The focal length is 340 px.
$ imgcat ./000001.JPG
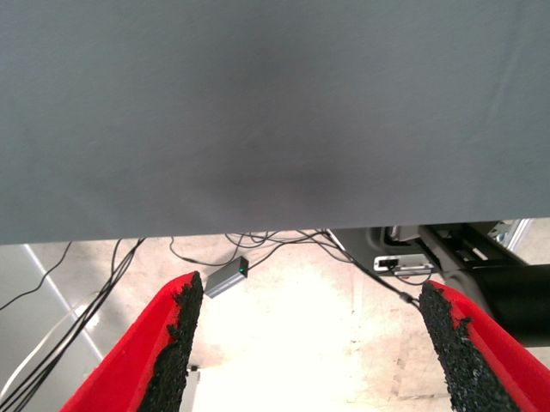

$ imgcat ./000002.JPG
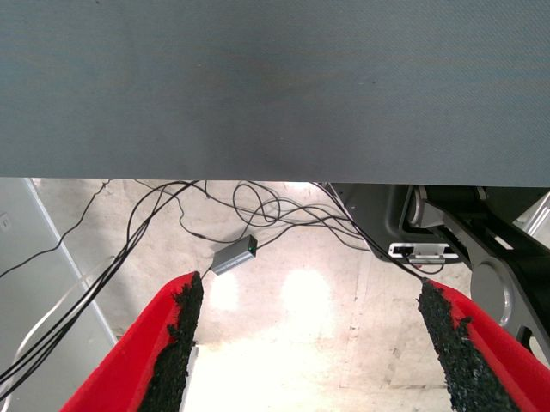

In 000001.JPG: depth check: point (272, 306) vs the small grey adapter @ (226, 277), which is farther Point (272, 306), it's more distant.
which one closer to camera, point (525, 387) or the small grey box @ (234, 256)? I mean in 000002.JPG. Point (525, 387) is closer.
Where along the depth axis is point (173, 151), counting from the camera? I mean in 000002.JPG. Close to 203 millimeters.
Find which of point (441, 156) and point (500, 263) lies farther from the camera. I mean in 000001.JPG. The farther one is point (500, 263).
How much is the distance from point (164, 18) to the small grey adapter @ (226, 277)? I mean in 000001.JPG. Somewhere around 1281 millimeters.
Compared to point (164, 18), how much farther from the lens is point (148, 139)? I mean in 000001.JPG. About 33 millimeters.
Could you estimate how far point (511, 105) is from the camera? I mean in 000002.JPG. Point (511, 105) sits about 180 millimeters away.
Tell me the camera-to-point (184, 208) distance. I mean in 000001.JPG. Somewhere near 211 millimeters.
